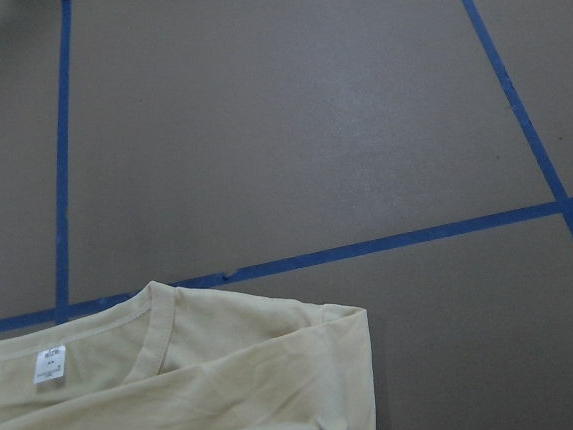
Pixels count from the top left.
[request] How much distance separates the camera from the surface at (353, 85)? Tell me briefly.
[reply] The depth is 41.7 cm.
[request] Which is at a greater distance from the camera, the surface at (276, 400) or the surface at (168, 6)? Tell me briefly.
[reply] My answer is the surface at (168, 6).
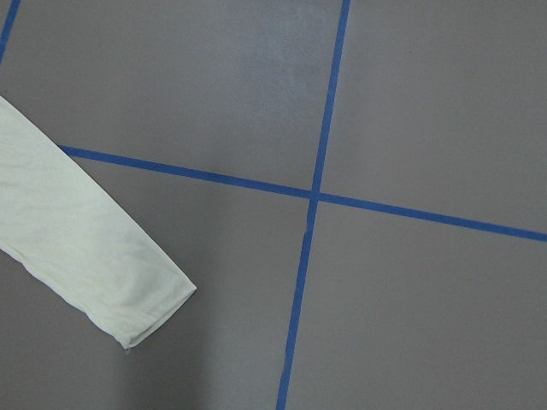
[request] How much distance separates the camera from the surface at (124, 161)? Tell me briefly.
[reply] The depth is 46.1 cm.
